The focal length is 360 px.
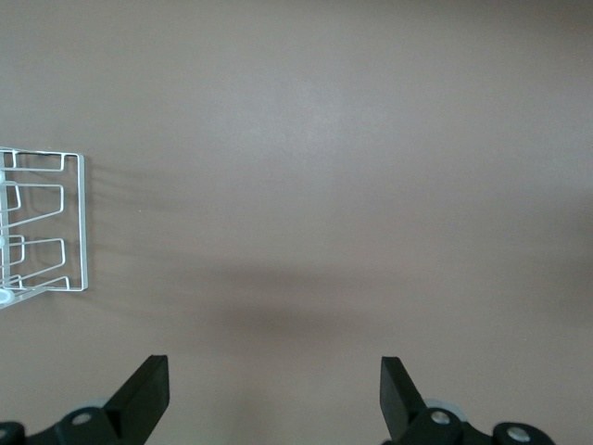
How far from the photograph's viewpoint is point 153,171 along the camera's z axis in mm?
574

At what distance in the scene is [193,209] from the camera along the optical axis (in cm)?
58.3

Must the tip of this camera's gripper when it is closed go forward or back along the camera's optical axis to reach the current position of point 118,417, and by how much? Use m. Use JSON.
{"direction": "back", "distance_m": 0.051}

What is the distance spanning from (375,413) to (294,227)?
0.36 meters

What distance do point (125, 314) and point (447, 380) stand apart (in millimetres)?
568

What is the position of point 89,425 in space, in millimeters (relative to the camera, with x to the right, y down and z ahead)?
(-59, 56, 101)

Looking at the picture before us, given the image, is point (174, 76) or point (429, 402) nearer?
point (174, 76)

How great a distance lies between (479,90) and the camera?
562mm

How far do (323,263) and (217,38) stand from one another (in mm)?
391

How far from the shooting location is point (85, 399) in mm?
624

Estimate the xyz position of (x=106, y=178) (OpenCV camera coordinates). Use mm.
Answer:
(-311, -77, 575)

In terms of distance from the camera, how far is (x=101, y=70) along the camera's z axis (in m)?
0.55

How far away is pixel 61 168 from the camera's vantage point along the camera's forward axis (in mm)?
567

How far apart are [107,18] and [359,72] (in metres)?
0.40

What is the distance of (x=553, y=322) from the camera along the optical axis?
61.4 centimetres

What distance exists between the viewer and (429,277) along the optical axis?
1.975 feet

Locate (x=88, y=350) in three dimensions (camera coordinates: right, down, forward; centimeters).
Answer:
(-36.3, 21.4, 61.3)

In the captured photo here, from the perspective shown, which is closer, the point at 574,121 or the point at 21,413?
the point at 574,121

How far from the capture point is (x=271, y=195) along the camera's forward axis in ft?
1.91

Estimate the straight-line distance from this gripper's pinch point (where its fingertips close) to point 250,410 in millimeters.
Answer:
541

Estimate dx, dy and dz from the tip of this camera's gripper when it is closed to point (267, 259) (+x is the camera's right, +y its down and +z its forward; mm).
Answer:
(-43, -8, 431)

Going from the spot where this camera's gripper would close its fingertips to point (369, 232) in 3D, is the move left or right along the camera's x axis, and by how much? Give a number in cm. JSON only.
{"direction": "right", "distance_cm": 12.5}

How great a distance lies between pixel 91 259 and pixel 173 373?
23.9 cm

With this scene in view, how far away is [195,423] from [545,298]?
647 mm
